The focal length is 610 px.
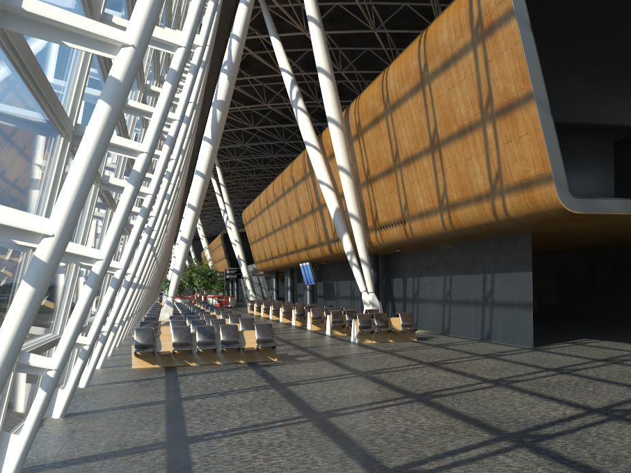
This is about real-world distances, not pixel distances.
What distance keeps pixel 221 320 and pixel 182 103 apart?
917 cm

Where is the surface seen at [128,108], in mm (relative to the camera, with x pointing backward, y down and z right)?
(-8810, -1775, -2611)

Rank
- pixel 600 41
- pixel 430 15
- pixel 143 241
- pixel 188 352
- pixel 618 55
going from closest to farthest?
pixel 143 241, pixel 188 352, pixel 600 41, pixel 618 55, pixel 430 15

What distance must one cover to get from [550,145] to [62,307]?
929 centimetres

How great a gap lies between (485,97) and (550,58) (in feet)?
22.0

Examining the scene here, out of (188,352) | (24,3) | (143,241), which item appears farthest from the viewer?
(188,352)

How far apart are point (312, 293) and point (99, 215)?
28.6 m

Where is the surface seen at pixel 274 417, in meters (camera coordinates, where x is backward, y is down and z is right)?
(-7.90, 2.38, -0.54)

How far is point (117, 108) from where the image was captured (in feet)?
11.4

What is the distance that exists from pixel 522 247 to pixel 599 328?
294 inches

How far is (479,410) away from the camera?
8.03 metres

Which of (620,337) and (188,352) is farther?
(620,337)

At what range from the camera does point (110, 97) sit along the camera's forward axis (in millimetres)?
3444

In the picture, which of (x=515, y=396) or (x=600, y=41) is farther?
(x=600, y=41)

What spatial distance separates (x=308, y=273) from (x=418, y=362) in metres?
21.0

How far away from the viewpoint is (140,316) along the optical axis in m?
34.3

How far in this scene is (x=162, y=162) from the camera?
880 cm

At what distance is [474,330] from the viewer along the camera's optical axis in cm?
1881

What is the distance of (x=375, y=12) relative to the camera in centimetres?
3763

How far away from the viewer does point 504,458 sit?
5.80 meters

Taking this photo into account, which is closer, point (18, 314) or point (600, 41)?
point (18, 314)

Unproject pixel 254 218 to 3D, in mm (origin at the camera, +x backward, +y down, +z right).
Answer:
(-45359, -1309, -4431)

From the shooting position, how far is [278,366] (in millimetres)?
13021
